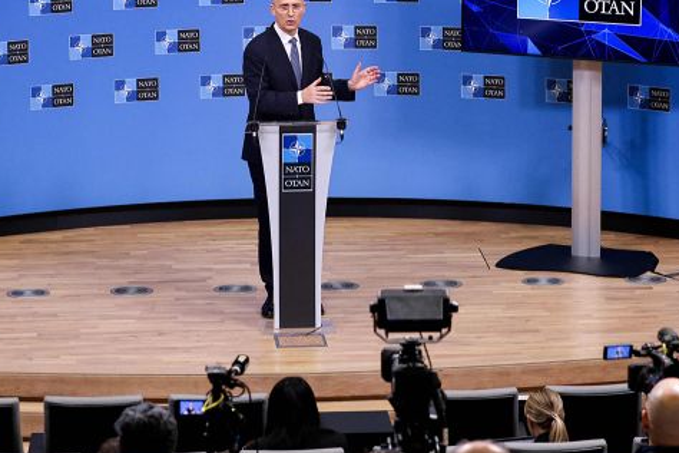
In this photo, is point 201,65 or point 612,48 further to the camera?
point 201,65

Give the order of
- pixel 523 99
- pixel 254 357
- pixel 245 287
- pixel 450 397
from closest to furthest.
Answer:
pixel 450 397
pixel 254 357
pixel 245 287
pixel 523 99

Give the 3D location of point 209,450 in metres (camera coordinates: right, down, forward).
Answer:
(-0.38, 0.65, 10.18)

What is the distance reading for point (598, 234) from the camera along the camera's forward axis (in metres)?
21.8

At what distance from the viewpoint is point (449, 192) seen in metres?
25.0

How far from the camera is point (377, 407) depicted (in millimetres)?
16915

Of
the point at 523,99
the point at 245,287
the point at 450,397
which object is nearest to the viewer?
the point at 450,397

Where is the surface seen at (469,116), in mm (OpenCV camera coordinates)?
(915, -774, 24782)

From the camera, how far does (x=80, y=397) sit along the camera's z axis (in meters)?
14.3

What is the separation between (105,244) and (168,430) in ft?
47.4

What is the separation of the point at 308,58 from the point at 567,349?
7.62 feet

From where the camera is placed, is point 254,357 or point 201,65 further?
point 201,65

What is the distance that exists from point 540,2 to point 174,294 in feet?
9.46

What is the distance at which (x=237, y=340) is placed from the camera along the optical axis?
18179 millimetres

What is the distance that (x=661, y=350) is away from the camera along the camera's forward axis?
10777 mm

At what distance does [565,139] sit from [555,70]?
520 mm

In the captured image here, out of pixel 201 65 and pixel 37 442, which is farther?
pixel 201 65

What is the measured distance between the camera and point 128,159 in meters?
24.7

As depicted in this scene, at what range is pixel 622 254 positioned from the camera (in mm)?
22176

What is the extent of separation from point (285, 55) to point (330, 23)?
5878 millimetres

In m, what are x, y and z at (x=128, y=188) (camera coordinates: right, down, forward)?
(-1.49, -0.27, 24.74)

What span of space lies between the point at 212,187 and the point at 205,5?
1374 mm

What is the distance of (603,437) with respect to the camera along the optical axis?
15047 millimetres
